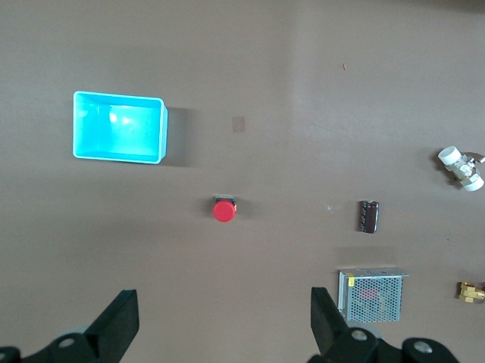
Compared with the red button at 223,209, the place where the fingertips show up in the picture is lower.
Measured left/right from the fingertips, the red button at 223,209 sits 0.027 m to the left.
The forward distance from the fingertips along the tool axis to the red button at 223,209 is 0.355 m.
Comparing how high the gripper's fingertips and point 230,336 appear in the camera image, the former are higher.
